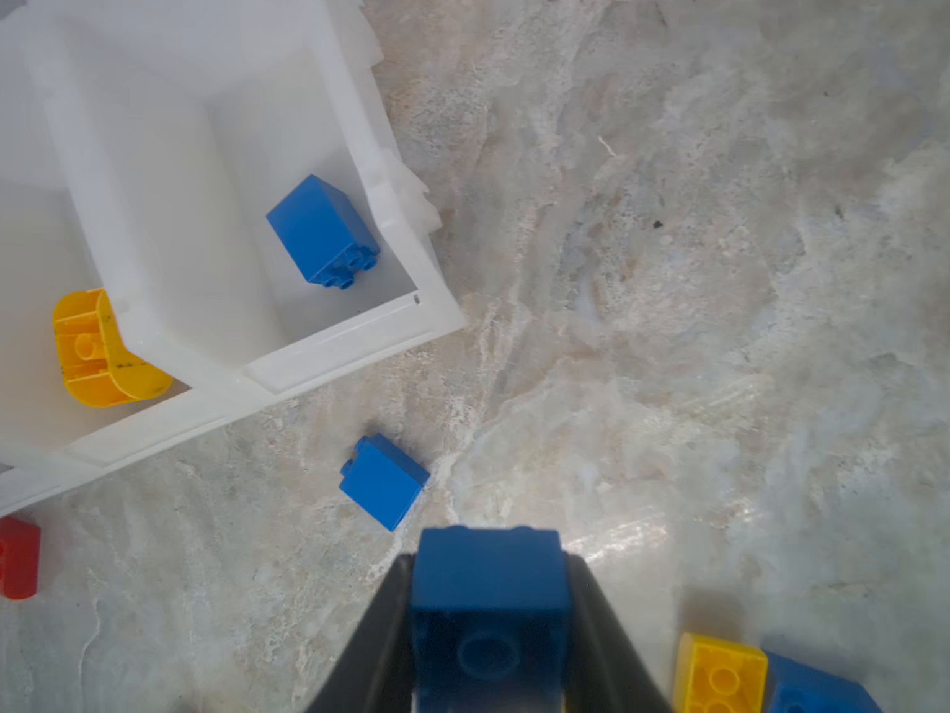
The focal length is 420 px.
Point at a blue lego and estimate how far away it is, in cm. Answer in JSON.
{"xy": [386, 478], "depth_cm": 22.5}
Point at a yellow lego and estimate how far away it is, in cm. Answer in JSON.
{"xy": [720, 675], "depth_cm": 19.4}
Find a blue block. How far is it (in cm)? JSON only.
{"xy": [328, 241], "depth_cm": 20.2}
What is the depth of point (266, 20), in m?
0.209
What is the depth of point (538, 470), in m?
0.226
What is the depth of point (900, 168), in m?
0.186
